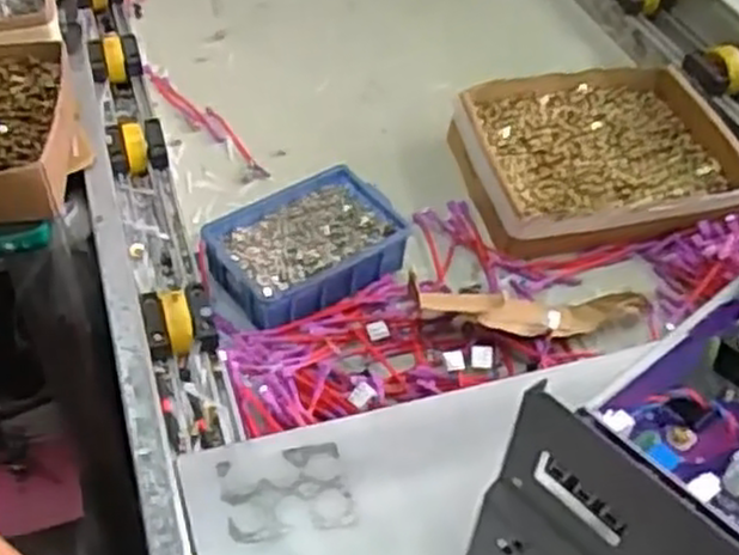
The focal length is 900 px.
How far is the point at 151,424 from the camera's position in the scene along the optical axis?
553mm

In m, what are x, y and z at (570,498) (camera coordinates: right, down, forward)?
(0.078, 0.087, 0.376)

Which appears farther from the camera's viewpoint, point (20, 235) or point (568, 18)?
point (568, 18)

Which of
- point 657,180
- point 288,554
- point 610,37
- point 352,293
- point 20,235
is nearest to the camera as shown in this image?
point 288,554

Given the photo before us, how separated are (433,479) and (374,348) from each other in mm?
168

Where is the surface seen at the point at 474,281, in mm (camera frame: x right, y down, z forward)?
(85, 3, 771)

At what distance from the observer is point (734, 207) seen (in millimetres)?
766

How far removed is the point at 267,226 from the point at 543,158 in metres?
0.261

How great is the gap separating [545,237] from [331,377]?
221mm

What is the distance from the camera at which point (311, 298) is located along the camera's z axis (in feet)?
2.303

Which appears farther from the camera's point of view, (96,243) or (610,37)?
(610,37)

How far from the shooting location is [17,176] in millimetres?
620

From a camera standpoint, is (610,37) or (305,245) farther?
(610,37)

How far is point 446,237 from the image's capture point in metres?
0.786

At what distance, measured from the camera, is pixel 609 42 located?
98.1 centimetres

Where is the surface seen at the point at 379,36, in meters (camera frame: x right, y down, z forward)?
(0.010, -0.271, 1.007)

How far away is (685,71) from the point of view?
89.2cm

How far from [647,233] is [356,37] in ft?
1.320

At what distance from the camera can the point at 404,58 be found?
0.990m

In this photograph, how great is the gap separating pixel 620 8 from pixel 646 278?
35.2cm

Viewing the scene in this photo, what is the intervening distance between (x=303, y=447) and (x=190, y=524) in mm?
84

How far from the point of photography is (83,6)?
0.967 meters

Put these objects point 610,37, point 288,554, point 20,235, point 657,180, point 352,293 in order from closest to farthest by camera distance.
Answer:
point 288,554 < point 20,235 < point 352,293 < point 657,180 < point 610,37
